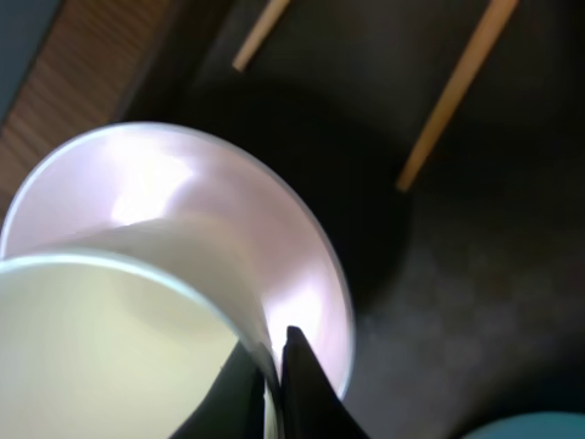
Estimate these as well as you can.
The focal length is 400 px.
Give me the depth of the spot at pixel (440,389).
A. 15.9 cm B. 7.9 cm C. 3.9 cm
A. 15.9 cm

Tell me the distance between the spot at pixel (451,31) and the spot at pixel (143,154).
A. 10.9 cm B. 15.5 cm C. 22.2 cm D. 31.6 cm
A. 10.9 cm

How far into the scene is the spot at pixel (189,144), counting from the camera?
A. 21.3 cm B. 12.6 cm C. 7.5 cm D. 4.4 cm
B. 12.6 cm

